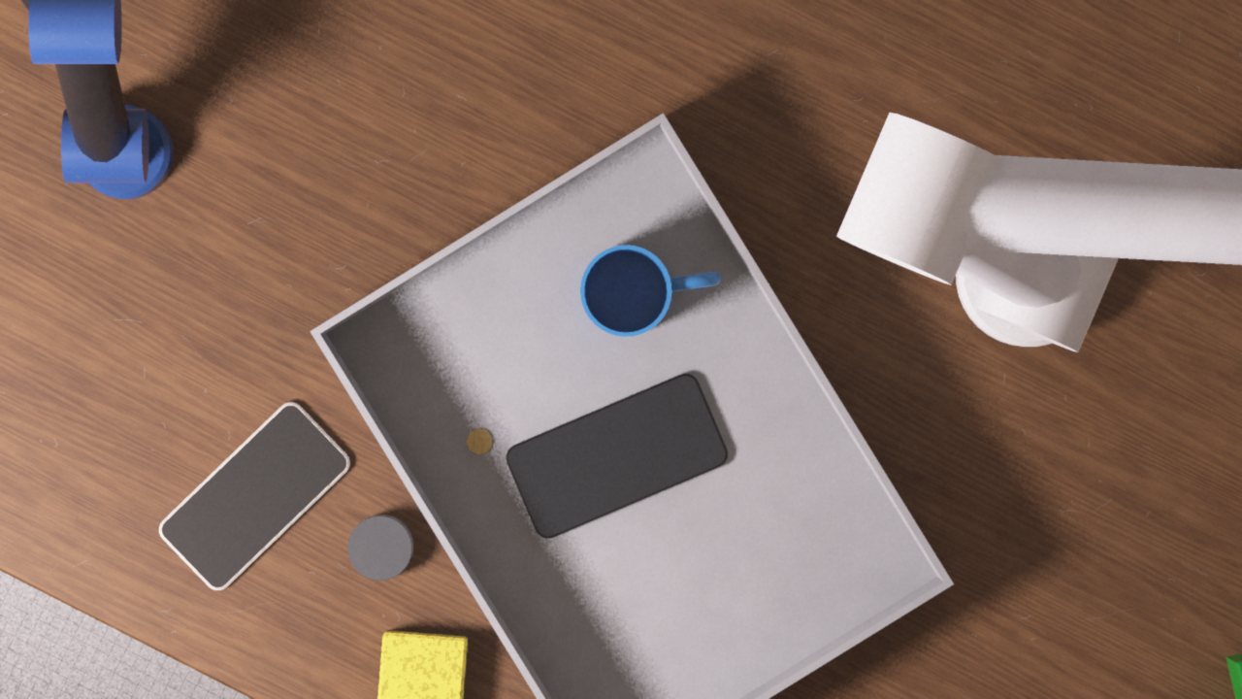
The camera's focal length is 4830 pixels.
**Question:** Work out how far the surface at (x=1144, y=653) is from the surface at (x=1160, y=163).
**Answer:** 0.36 m.

**Question:** how far is the surface at (x=610, y=270) from the cylinder at (x=380, y=548) in real life
**Answer:** 0.27 m.

**Question:** Work out how far the phone at (x=616, y=455) is from the camera's viewpoint.
**Answer:** 3.55 m.

**Question:** Please tell me the depth of the surface at (x=610, y=270) as seen from the camera.
**Answer:** 3.56 m.

**Question:** Need to know if the surface at (x=1160, y=629) is further from the camera than the surface at (x=1191, y=211). Return a boolean.
**Answer:** True

**Question:** How far into the scene is the cylinder at (x=380, y=548), counting from the camera?
**Answer:** 3.54 m.

**Question:** distance camera the mug at (x=632, y=289)
**Answer:** 3.56 m.

